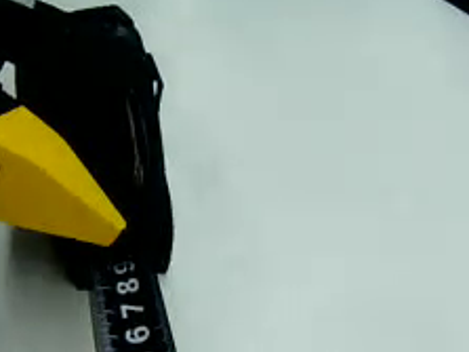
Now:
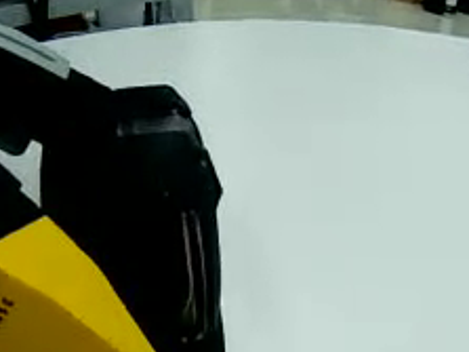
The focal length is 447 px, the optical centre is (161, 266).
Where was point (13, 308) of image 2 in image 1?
[0, 172]
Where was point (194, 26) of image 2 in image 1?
out of view
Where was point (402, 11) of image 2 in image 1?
out of view
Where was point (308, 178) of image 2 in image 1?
[260, 90]
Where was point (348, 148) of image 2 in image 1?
[298, 65]
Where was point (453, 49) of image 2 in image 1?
out of view
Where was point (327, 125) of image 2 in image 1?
[279, 46]
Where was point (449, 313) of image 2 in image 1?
[393, 198]
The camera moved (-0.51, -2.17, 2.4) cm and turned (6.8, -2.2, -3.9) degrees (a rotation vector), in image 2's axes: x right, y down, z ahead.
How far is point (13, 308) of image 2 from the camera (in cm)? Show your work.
Match in image 1: (0, 172)
Lens distortion: too large to triangulate
Depth: about 9.2 cm
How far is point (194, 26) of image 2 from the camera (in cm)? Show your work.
Match in image 1: out of view, so can't triangulate
Depth: about 41.5 cm
